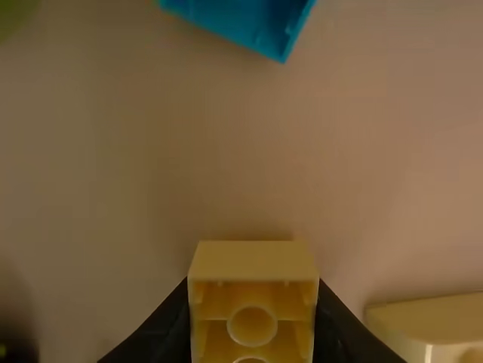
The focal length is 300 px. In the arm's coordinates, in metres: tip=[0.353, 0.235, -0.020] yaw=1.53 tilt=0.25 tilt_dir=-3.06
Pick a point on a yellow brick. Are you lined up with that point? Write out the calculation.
Yellow brick: at (253, 261)
Going straight down, the gripper lands at: (249, 291)
Gap right in the picture ≈ 0.001 m
Gap up in the picture ≈ 0.017 m
Picture right, in the arm's axes = (cos(yaw), sin(yaw)) = (cos(1.53), sin(1.53)) = (0.041, 0.999)
Picture up, in the arm's axes = (-sin(yaw), cos(yaw)) = (-0.999, 0.041)
Move = gap right × picture right + gap up × picture up = 0.001 × (0.041, 0.999) + 0.017 × (-0.999, 0.041) = (-0.017, 0.002) m
New position = tip + move = (0.353, 0.235) + (-0.017, 0.002) = (0.336, 0.237) m
Length of the move = √((-0.017)² + 0.002²) = 0.017 m
Lined up (within 0.02 m)? 0.017 < 0.02, so yes
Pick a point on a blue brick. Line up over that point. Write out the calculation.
Blue brick: at (245, 23)
Going straight down, the gripper lands at: (249, 291)
Gap right in the picture ≈ 0.000 m
Gap up in the picture ≈ 0.075 m
Picture right, in the arm's axes = (cos(yaw), sin(yaw)) = (cos(1.53), sin(1.53)) = (0.041, 0.999)
Picture up, in the arm's axes = (-sin(yaw), cos(yaw)) = (-0.999, 0.041)
Move = gap right × picture right + gap up × picture up = 0.000 × (0.041, 0.999) + 0.075 × (-0.999, 0.041) = (-0.075, 0.003) m
New position = tip + move = (0.353, 0.235) + (-0.075, 0.003) = (0.278, 0.238) m
Length of the move = √((-0.075)² + 0.003²) = 0.075 m
Lined up before the move (within 0.02 m)? 0.075 ≥ 0.02, so no
